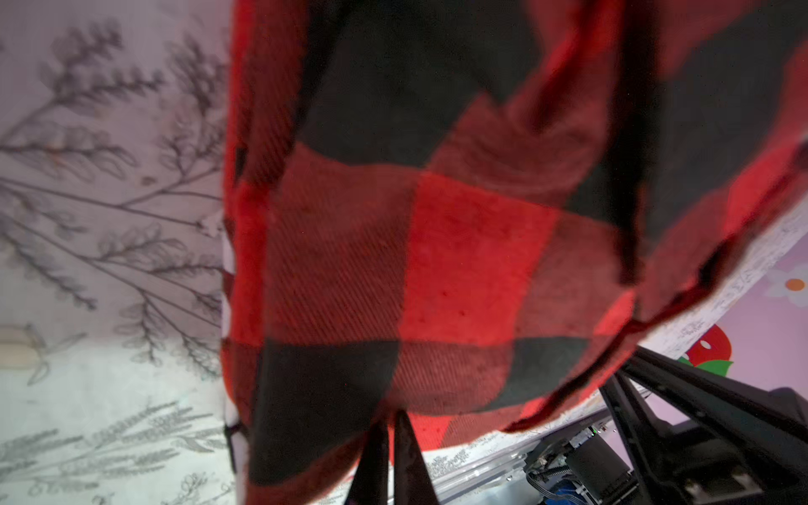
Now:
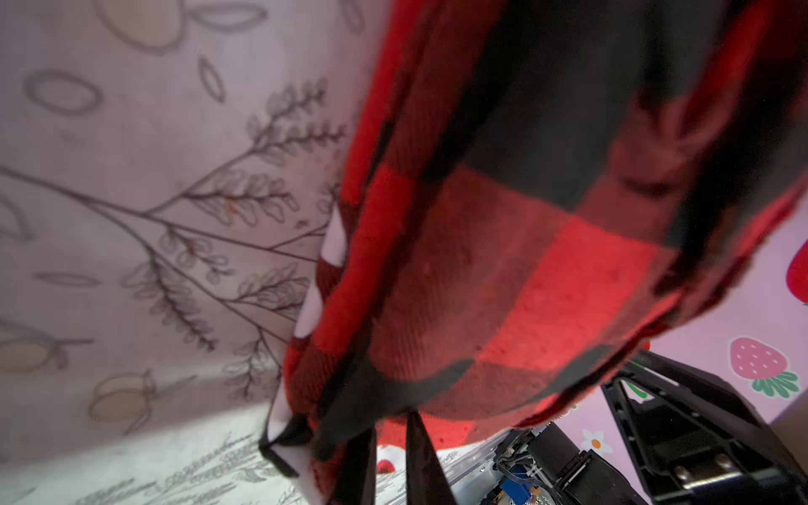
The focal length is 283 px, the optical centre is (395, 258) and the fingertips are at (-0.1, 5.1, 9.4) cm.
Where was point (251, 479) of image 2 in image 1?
[194, 448]
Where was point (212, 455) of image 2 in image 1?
[138, 418]
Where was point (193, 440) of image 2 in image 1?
[109, 399]
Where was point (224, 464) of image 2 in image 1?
[156, 429]
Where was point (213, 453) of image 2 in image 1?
[138, 416]
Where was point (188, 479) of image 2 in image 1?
[119, 438]
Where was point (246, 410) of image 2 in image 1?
[160, 375]
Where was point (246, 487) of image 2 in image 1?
[192, 455]
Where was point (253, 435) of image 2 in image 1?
[178, 403]
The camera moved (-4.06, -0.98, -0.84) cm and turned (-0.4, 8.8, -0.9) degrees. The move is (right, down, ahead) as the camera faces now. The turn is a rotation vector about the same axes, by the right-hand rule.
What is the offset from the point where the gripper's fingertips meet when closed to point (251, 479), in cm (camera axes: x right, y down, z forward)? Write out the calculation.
Match in image 1: (194, 448)
Lens distortion: small
Without the rotation = (194, 448) rotated by (0.4, -8.8, 0.9) degrees = (118, 467)
Parallax in x = 118 - 251 = -133 px
Pixels from centre = 118 - 395 = -277 px
Depth = (focal length · move right - pixels from centre · move ahead) / parallax = (283 · (-4.06) - (-277) · (-0.84)) / (-133) = (-1148.98 - 232.68) / (-133) = -1381.66 / (-133) = 10.4 cm
Right of the camera ≈ -5.3 cm
Down from the camera ≈ 7.6 cm
Offset = (right, down, depth) - fingertips = (-5.3, 7.6, 10.4) - (-0.1, 5.1, 9.4) = (-5.2, 2.5, 1.0) cm
Between the fingers? no
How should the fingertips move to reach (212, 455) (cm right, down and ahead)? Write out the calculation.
Match in image 1: (138, 418)
Lens distortion: small
Without the rotation = (138, 418) rotated by (0.4, -8.8, 0.9) degrees = (43, 438)
Parallax in x = 43 - 212 = -169 px
Pixels from centre = 43 - 395 = -352 px
Depth = (focal length · move right - pixels from centre · move ahead) / parallax = (283 · (-4.06) - (-352) · (-0.84)) / (-169) = (-1148.98 - 295.68) / (-169) = -1444.66 / (-169) = 8.5 cm
Right of the camera ≈ -5.5 cm
Down from the camera ≈ 5.5 cm
Offset = (right, down, depth) - fingertips = (-5.5, 5.5, 8.5) - (-0.1, 5.1, 9.4) = (-5.4, 0.4, -0.9) cm
Between the fingers? no
